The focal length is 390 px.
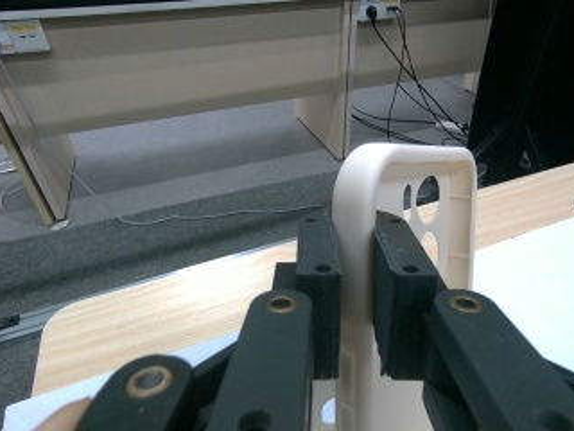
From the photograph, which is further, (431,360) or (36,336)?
(36,336)

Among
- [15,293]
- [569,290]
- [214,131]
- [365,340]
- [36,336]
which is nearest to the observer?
[365,340]

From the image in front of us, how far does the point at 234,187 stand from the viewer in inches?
68.71

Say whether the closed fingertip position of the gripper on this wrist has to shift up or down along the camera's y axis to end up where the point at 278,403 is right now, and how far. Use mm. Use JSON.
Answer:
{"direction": "down", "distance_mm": 16}

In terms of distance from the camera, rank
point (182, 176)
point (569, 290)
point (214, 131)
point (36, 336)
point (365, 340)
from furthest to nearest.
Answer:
1. point (214, 131)
2. point (182, 176)
3. point (36, 336)
4. point (569, 290)
5. point (365, 340)

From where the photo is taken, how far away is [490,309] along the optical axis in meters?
0.068

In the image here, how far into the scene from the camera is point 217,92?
1.522m

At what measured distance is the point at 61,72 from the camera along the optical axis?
4.281 ft

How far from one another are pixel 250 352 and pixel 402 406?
0.105m

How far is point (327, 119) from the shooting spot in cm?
186.0

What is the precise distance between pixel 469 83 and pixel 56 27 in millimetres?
2180

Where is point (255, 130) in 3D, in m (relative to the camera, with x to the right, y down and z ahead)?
(-0.171, -0.475, 2.194)

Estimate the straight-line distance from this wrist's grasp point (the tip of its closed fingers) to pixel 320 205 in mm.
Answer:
1497

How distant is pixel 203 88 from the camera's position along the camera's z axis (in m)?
1.494

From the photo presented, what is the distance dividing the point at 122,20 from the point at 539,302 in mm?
1401

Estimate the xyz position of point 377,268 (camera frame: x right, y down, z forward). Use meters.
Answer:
(0.022, 0.013, 0.092)

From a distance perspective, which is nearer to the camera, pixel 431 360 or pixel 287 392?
pixel 287 392

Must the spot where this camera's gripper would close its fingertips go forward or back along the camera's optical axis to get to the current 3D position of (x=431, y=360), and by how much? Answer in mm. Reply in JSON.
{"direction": "back", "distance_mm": 40}

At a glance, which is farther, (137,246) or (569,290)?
(137,246)

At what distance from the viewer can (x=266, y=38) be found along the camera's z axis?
145.5 centimetres

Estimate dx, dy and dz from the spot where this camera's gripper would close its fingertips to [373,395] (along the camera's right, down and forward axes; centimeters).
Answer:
(0.9, 4.8, 0.6)

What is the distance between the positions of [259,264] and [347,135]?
59.51 inches

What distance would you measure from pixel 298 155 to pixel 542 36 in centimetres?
111.7

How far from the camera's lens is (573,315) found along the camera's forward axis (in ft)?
0.894

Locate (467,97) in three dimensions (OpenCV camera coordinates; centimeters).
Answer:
(109.7, -71.5, 228.3)

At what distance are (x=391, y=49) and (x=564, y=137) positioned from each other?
0.731 m

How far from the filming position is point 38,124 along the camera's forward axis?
1.387 meters
